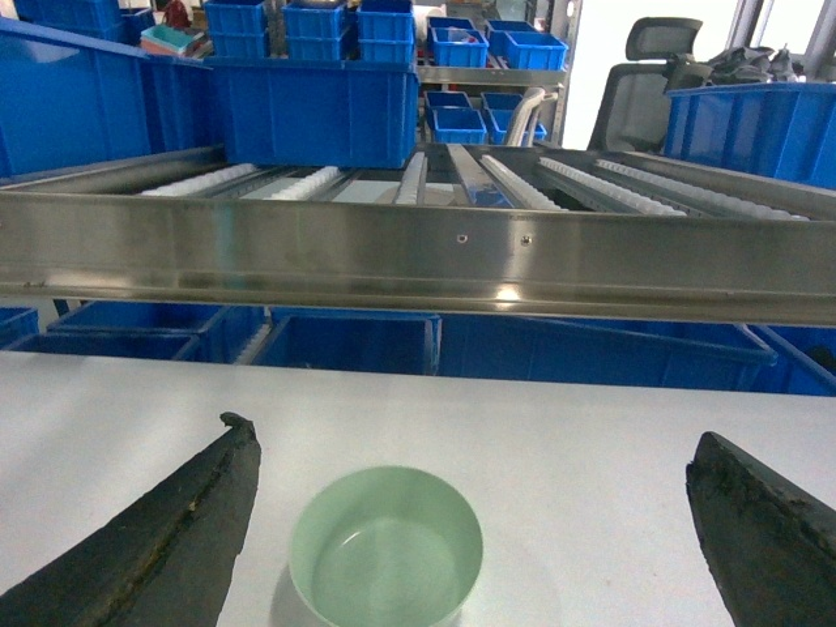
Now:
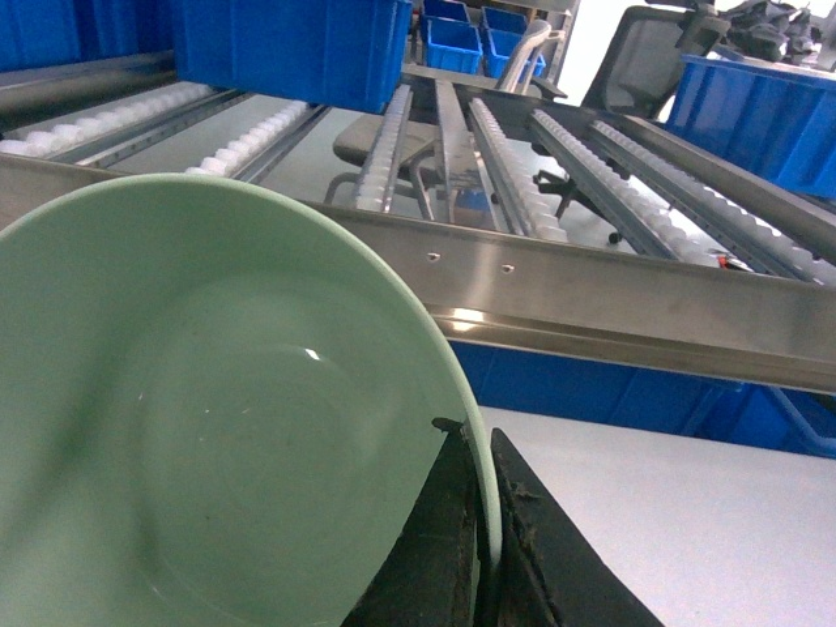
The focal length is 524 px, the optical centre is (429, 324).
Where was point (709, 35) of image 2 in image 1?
[694, 80]
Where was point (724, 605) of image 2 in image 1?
hidden
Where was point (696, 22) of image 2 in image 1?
[679, 70]
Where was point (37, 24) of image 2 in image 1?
[120, 129]
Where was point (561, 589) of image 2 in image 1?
on the gripper
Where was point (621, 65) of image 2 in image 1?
[615, 118]
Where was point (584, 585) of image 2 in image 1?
on the gripper
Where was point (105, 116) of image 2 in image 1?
[178, 184]
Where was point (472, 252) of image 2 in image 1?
[494, 230]
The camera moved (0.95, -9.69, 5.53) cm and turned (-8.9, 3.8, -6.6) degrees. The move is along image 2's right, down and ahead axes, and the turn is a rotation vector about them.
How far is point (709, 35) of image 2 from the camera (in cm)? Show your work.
Match in image 1: (694, 80)
Lens distortion: small
Without the rotation = (694, 80) rotated by (8.9, -3.8, 6.6) degrees = (704, 16)
Disparity in y = 16 - 35 = -19 px
Pixels from centre = 16 - 324 = -308 px
Depth = (focal length * move down - pixels from centre * move ahead) / disparity = (524 * (-9.69) - (-308) * 5.53) / (-19) = (-5077.56 - (-1703.24)) / (-19) = -3374.32 / (-19) = 177.6 cm
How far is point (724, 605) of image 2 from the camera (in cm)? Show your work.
Match in image 1: hidden, so can't triangulate
Estimated depth ≈ 41.0 cm
